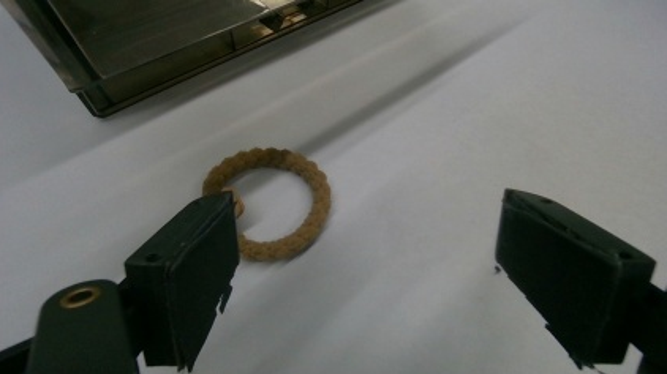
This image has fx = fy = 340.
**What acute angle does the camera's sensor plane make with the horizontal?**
31 deg

